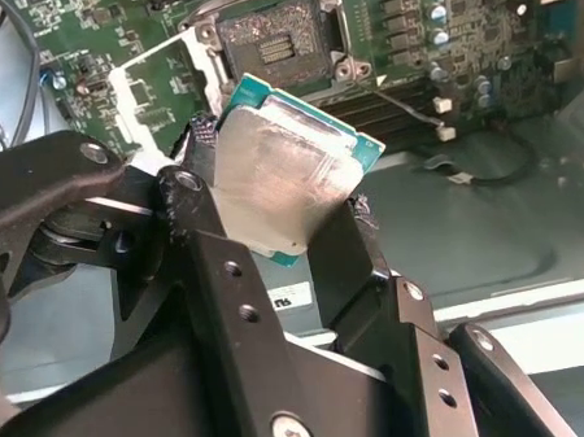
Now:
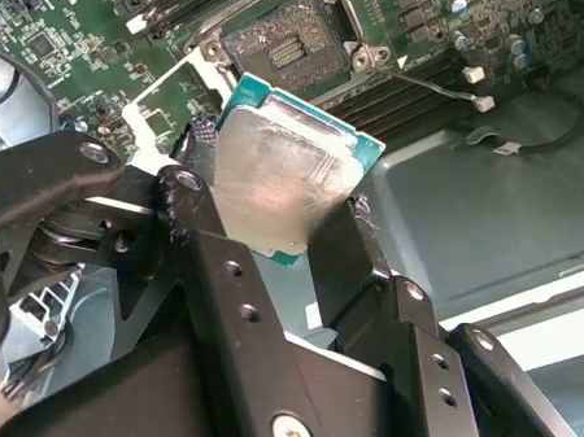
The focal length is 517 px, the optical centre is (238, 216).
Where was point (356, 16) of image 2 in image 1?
[347, 28]
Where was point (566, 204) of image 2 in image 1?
[504, 235]
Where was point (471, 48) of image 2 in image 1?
[444, 81]
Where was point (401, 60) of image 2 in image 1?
[380, 78]
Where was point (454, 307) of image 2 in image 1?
hidden
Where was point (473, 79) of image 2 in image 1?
[440, 109]
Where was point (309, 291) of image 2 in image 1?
hidden
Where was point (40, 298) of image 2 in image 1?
out of view
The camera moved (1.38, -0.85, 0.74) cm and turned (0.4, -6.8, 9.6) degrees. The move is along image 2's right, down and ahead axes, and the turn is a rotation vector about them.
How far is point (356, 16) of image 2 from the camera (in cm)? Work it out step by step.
Match in image 1: (347, 28)
Lens distortion: small
Corrected for the turn = (347, 28) rotated by (-0.4, 6.8, -9.6) degrees = (378, 6)
Disparity in x = 378 - 356 = 22 px
Pixels from centre = 378 - 238 = 140 px
Depth = (focal length * move right - pixels from centre * move ahead) / disparity = (517 * 1.38 - 140 * 0.74) / 22 = (713.46 - 103.6) / 22 = 609.86 / 22 = 27.7 cm
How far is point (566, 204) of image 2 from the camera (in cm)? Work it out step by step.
Match in image 1: (504, 235)
Lens distortion: small
Corrected for the turn = (504, 235) rotated by (-0.4, 6.8, -9.6) degrees = (586, 187)
Disparity in x = 586 - 566 = 20 px
Pixels from centre = 586 - 238 = 348 px
Depth = (focal length * move right - pixels from centre * move ahead) / disparity = (517 * 1.38 - 348 * 0.74) / 20 = (713.46 - 257.52) / 20 = 455.94 / 20 = 22.8 cm
